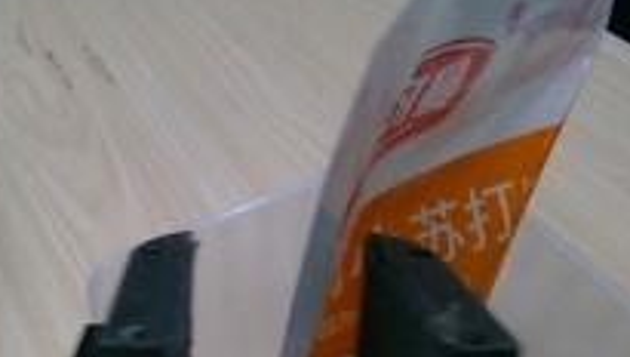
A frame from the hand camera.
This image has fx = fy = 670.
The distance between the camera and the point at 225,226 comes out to 8.1 inches.
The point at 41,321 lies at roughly 10.6 inches from the camera.
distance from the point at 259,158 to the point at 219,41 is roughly 4.6 inches
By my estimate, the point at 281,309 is 9.5 inches from the camera.
